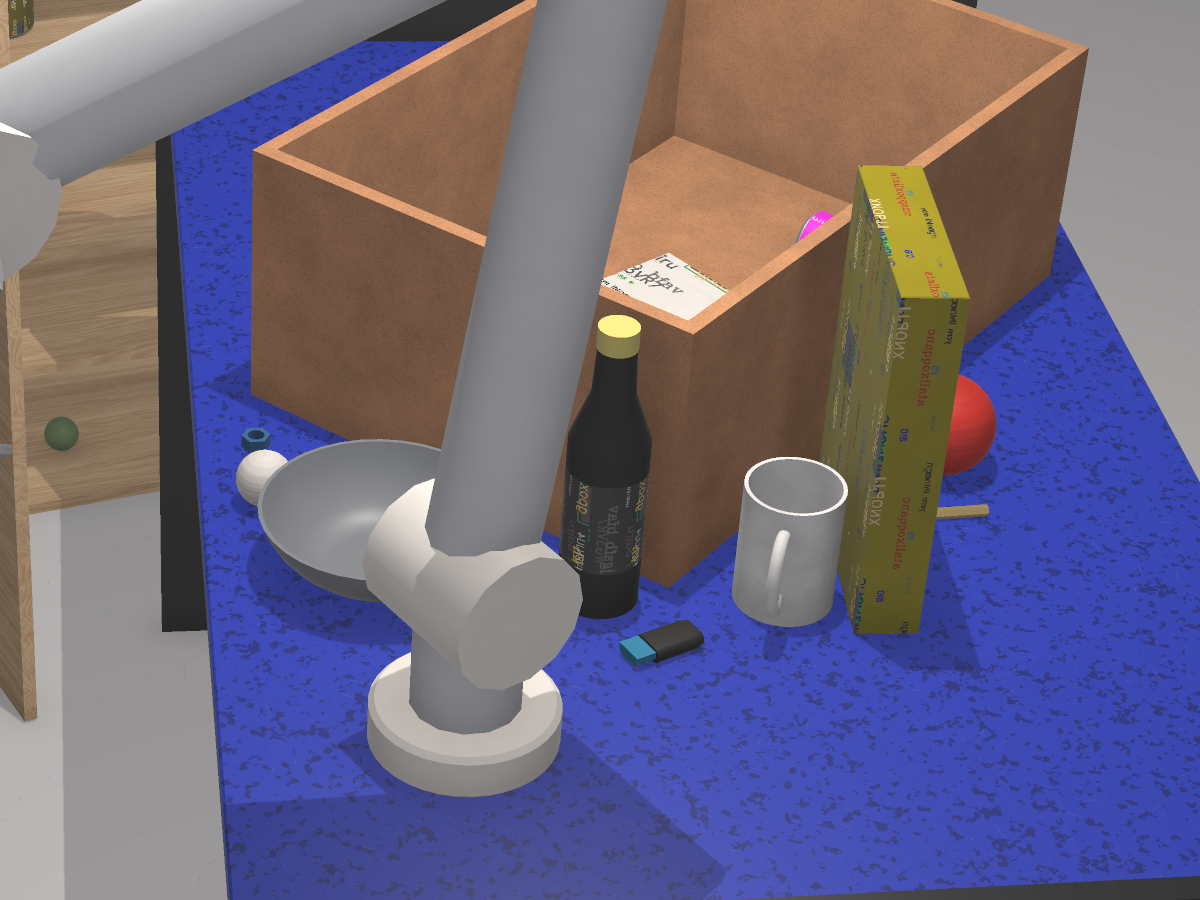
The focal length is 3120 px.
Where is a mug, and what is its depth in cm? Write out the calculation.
Position in the image: (789, 541)
Edges: (778, 625), (799, 458)
Apparent size = sqrt((799 - 778)^2 + (625 - 458)^2) = 168 px
Physical size ≈ 12.3 cm
Depth = focal length * physical size / apparent size = 3120 * 12.3 / 168 = 228.4 cm
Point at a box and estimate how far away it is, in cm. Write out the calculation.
Position in the image: (893, 393)
Edges: (862, 633), (922, 167)
Apparent size = sqrt((922 - 862)^2 + (633 - 167)^2) = 470 px
Physical size ≈ 34.0 cm
Depth = focal length * physical size / apparent size = 3120 * 34.0 / 470 = 225.7 cm
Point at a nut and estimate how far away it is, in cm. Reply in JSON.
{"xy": [255, 439], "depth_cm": 240.3}
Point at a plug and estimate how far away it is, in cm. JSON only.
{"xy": [662, 643], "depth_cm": 221.8}
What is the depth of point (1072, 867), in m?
2.066
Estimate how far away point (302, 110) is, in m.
2.877
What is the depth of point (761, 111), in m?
2.808
